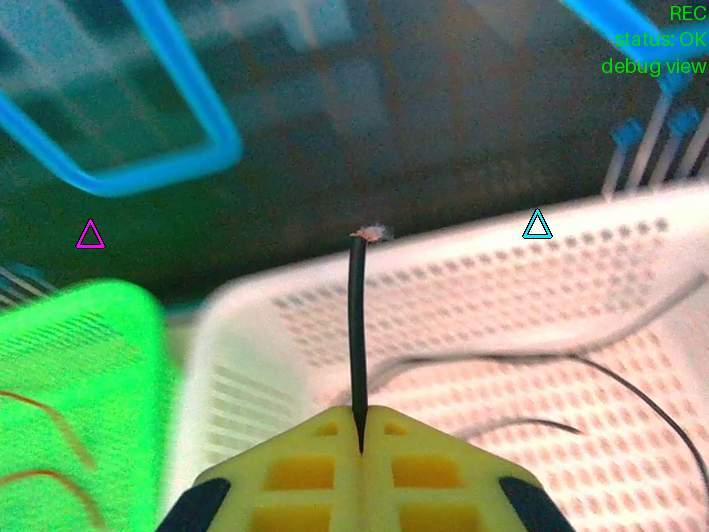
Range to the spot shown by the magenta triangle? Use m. ~0.348 m
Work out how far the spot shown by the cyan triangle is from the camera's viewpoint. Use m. ~0.257 m
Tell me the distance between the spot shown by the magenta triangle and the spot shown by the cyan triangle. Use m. ~0.336 m
